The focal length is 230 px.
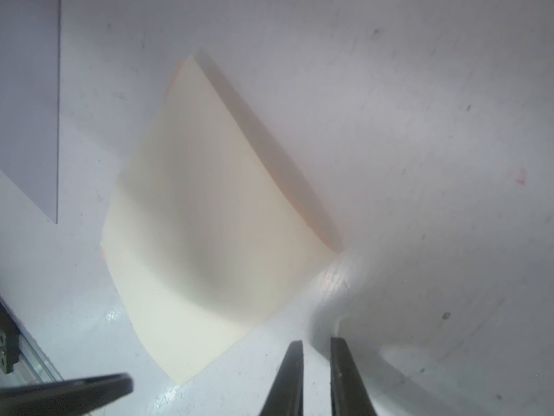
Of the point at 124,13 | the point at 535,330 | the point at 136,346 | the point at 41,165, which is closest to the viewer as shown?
the point at 535,330

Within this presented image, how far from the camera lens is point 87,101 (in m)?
0.150

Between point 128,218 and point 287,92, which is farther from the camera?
point 128,218

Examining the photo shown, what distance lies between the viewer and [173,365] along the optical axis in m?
0.145

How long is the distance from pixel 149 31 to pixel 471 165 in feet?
0.481

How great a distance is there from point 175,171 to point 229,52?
57mm

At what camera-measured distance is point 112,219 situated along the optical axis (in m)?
0.153

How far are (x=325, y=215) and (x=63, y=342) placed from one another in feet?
0.886

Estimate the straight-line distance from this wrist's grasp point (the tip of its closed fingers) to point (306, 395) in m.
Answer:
0.027

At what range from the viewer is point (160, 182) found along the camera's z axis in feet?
0.417

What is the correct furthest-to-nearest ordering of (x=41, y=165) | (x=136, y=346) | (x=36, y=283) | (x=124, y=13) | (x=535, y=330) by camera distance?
(x=36, y=283), (x=41, y=165), (x=136, y=346), (x=124, y=13), (x=535, y=330)

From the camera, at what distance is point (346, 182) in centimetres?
8.3

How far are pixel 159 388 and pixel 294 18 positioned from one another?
207 mm

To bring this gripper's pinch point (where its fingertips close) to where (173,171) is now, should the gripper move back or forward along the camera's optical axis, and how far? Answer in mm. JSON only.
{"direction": "forward", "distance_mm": 28}

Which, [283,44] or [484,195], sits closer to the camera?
[484,195]

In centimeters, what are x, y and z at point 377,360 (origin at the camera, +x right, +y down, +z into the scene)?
(3.9, 5.4, 8.6)

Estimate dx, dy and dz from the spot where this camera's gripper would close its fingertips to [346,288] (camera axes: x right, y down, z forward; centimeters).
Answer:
(1.6, -2.3, -0.5)

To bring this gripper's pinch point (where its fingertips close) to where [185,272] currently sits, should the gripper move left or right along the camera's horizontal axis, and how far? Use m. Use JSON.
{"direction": "left", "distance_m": 0.059}

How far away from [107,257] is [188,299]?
7.6 centimetres

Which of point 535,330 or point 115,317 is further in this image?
point 115,317

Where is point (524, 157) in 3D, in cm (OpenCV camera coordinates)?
(6.8, -1.3, 6.0)

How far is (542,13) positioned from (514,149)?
3.2 cm

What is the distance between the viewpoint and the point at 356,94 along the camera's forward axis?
0.078 m

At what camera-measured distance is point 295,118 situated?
0.089 metres

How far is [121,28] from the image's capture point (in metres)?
0.127

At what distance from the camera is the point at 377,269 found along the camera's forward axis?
3.22 inches

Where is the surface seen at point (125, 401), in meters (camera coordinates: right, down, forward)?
(-0.115, 0.137, 0.182)
